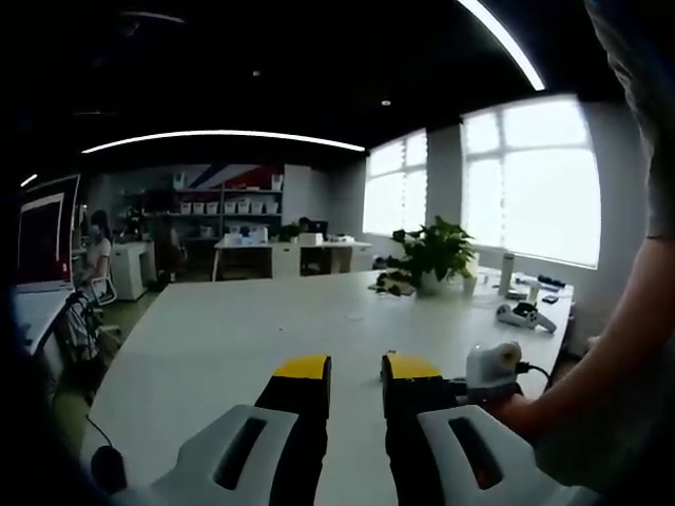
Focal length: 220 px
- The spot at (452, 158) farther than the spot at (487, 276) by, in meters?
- Compared with the spot at (487, 276), the spot at (452, 158) is farther from the lens by 1.27 metres.
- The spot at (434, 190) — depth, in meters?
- The range from the camera to the spot at (434, 190) is 2.97 metres.
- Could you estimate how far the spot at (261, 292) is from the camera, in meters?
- The spot at (261, 292) has a depth from the camera of 0.89 metres.
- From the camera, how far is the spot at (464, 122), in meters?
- The z-distance from the camera to the spot at (464, 122) is 2.46 metres.
